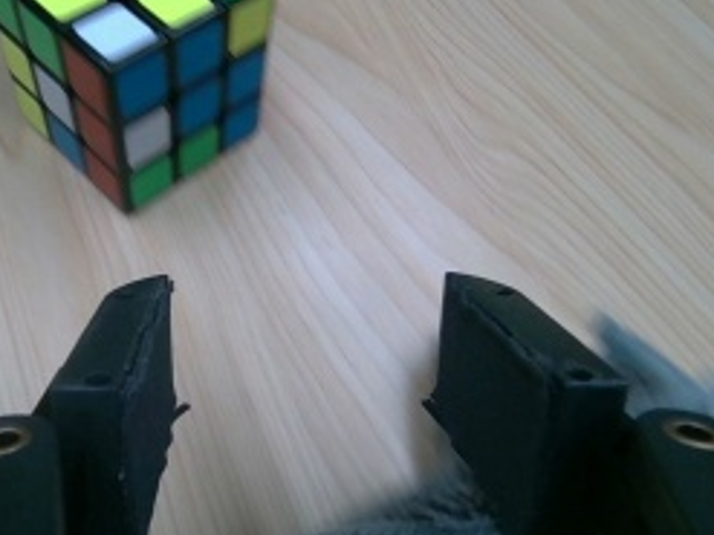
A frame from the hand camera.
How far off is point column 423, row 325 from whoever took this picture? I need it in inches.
about 7.3 inches

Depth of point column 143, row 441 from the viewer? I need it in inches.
about 2.9 inches

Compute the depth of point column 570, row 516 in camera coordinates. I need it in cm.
about 7.7 centimetres

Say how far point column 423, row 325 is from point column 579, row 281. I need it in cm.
about 5.4 centimetres

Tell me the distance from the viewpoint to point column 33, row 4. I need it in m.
about 0.144 metres

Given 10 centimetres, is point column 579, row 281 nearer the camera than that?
nope

